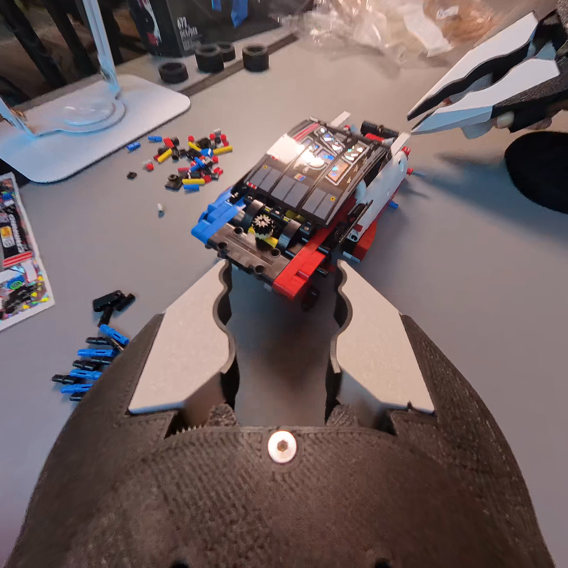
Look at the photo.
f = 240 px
The depth of pixel [289, 435] is 5.2 centimetres.
Measured from the camera, pixel [257, 275] is 15.0 centimetres away.
Along the camera's viewing axis, pixel [27, 415] is 15.1 centimetres out.
distance from pixel [216, 185] to pixel [27, 415] is roughly 23.7 centimetres
The camera sees pixel [392, 152] at a depth of 20.4 centimetres.
The range from the camera to pixel [158, 103] is 33.6 centimetres.
The depth of pixel [216, 185] is 26.0 centimetres.
